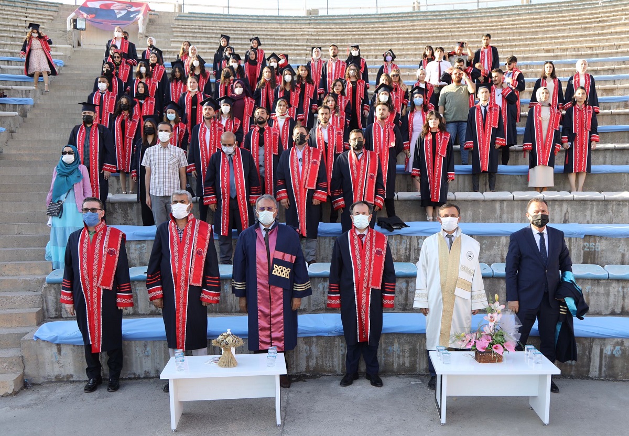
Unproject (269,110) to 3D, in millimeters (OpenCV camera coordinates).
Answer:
(-754, -1782, 9188)

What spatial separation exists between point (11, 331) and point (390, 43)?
1371 cm

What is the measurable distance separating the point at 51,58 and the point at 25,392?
28.8 feet

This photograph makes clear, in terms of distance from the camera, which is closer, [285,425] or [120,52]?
[285,425]

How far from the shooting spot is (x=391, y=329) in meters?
5.23

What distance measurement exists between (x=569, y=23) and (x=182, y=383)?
16.0 metres

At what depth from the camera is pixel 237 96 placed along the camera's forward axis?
28.6 feet

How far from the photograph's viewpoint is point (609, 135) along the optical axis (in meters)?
9.03

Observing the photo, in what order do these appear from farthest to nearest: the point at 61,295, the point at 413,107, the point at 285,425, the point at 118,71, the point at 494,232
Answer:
the point at 118,71
the point at 413,107
the point at 494,232
the point at 61,295
the point at 285,425

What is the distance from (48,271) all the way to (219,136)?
269 centimetres

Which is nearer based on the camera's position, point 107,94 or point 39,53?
point 107,94

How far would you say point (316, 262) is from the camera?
6477 mm

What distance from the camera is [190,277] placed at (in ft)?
15.9

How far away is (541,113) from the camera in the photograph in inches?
310

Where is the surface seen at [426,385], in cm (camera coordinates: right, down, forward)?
(101, 151, 496)

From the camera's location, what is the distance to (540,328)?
486cm

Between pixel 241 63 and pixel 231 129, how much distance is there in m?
4.02

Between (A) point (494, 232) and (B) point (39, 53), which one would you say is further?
(B) point (39, 53)

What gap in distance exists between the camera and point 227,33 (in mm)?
18031

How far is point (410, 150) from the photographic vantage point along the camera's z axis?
8117 mm

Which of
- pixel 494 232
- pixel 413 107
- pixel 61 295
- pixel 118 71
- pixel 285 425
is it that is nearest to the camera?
pixel 285 425

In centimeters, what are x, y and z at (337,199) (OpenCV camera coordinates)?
(27, -21, 650)

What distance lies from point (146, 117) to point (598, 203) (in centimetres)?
598
